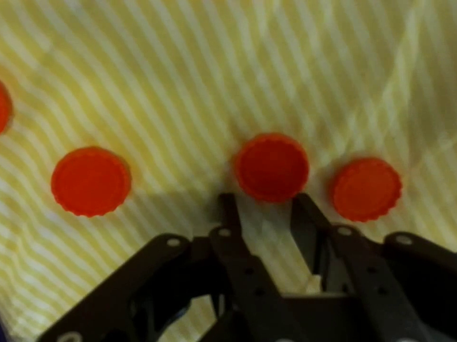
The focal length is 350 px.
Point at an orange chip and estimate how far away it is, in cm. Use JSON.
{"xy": [90, 178], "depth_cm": 14.7}
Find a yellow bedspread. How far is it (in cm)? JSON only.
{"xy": [155, 80], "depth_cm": 13.4}
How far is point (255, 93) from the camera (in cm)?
14.0
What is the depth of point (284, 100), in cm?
14.1
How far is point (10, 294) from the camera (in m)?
0.18
